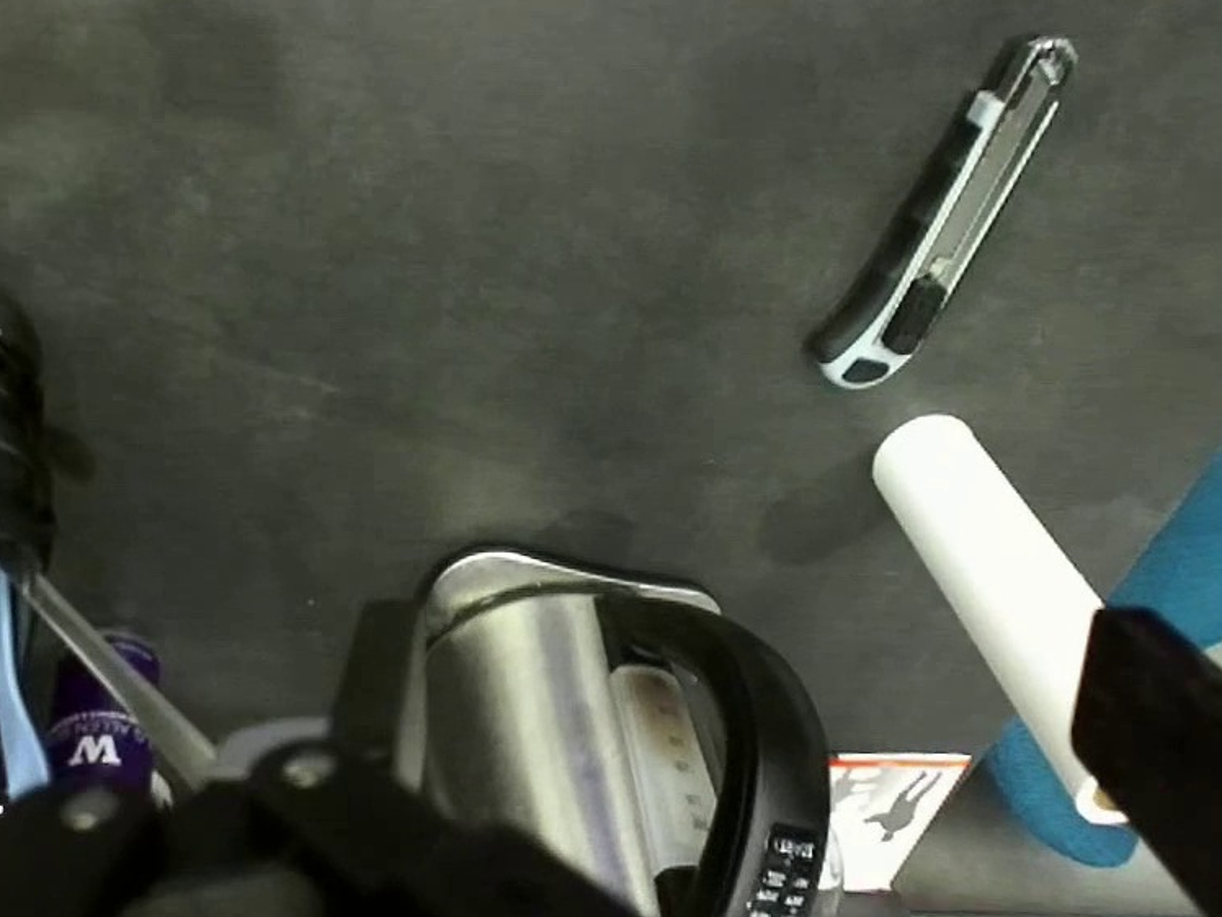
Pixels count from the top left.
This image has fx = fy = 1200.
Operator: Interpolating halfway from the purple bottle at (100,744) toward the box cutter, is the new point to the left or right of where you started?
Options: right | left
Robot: right
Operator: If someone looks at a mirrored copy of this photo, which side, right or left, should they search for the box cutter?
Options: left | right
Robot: left
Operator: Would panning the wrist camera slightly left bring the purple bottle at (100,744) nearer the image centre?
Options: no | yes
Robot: yes
